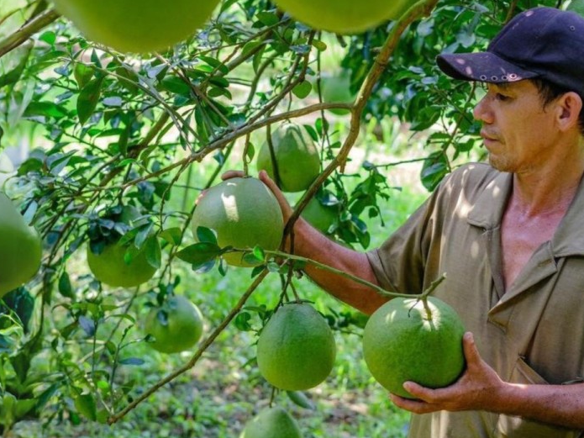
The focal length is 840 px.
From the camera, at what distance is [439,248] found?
2237 millimetres

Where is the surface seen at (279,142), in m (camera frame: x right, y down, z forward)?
(-0.03, -0.18, 2.02)

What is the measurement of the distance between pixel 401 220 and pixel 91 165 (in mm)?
4168

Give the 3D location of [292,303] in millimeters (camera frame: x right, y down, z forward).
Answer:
(2, 173, 1714)

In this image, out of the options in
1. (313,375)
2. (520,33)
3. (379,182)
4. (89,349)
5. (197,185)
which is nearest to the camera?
(313,375)

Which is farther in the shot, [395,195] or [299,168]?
[395,195]

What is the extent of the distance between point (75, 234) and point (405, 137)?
643 centimetres

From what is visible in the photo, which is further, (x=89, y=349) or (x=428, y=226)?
(x=89, y=349)

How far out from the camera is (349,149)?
1.48 m

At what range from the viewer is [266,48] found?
2212 mm

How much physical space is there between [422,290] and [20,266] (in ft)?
5.64

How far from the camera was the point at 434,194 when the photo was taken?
2282 millimetres

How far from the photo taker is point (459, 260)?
209 centimetres

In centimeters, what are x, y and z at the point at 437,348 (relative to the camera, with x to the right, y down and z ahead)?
(25, 22, 143)

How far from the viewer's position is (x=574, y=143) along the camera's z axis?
6.67ft

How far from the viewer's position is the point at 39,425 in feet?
13.1

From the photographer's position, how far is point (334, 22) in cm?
49

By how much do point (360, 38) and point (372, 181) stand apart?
106cm

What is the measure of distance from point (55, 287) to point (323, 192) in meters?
2.92

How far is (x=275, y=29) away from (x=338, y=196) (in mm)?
705

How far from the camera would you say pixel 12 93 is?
39.6 inches

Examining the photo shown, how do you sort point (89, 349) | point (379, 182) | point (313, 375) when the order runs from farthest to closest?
point (89, 349) → point (379, 182) → point (313, 375)

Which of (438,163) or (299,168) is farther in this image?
(438,163)
